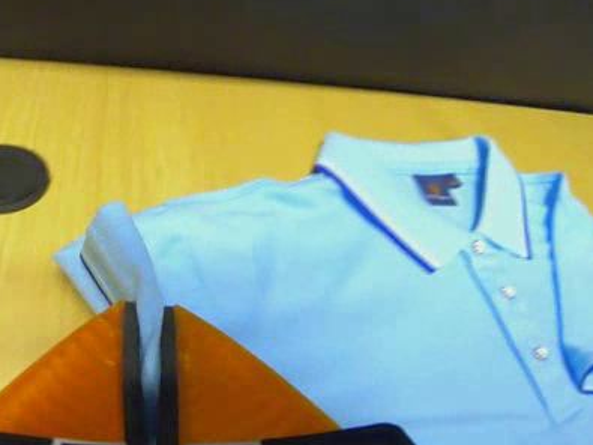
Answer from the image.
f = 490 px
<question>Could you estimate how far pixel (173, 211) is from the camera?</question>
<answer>8.9 inches.</answer>
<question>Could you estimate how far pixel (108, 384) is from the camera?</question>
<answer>3.9 inches.</answer>
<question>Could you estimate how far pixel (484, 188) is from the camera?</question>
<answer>12.5 inches.</answer>
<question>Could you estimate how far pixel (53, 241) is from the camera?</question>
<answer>7.8 inches.</answer>
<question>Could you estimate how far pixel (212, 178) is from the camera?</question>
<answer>10.1 inches.</answer>
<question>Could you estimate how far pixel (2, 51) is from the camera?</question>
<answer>10.0 inches.</answer>
